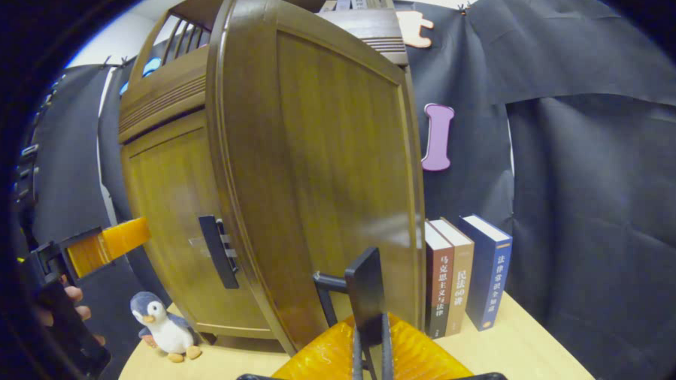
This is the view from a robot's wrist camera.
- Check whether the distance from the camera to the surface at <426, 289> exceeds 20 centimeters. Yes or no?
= Yes.
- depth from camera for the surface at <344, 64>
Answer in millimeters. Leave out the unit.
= 180
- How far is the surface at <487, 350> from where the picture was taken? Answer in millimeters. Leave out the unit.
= 319
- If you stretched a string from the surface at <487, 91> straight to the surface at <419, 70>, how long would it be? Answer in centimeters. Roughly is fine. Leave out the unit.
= 33
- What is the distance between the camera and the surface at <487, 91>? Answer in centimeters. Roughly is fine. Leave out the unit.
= 84
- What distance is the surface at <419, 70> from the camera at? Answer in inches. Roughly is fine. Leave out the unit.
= 33
